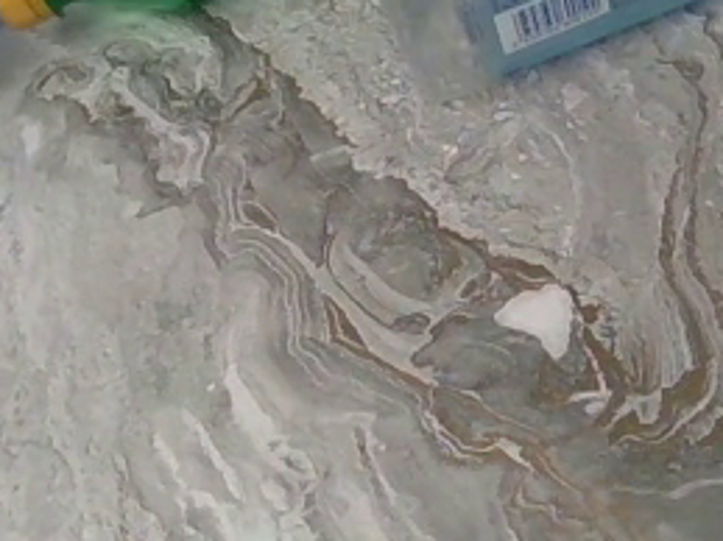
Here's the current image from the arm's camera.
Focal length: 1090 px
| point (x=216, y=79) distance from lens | 37.0 cm. |
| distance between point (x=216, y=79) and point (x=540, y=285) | 14.7 cm. |
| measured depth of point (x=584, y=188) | 29.7 cm. |
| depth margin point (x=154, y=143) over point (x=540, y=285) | 7.7 cm. |
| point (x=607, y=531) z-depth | 24.2 cm. |
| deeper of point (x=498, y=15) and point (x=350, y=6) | Point (x=350, y=6). |
